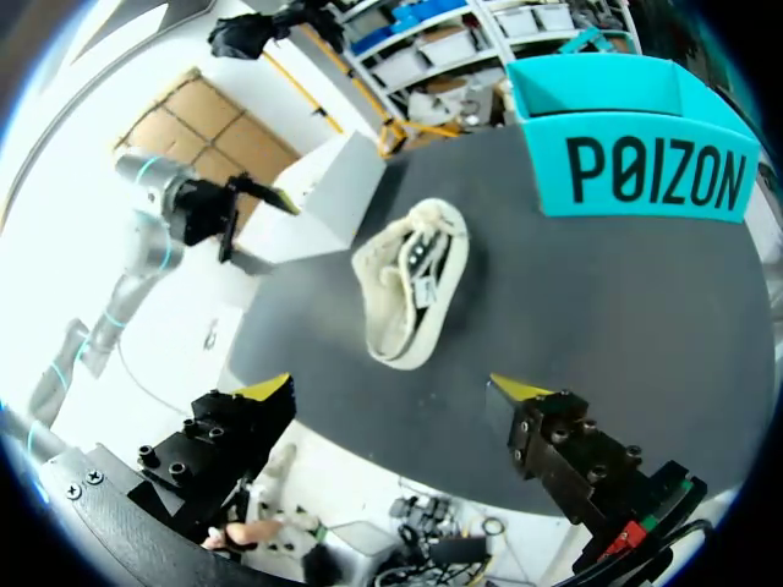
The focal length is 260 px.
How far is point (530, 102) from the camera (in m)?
0.361
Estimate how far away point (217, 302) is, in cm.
131.1
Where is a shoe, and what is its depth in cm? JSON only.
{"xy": [409, 268], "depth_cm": 30.1}
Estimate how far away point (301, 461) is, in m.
1.216
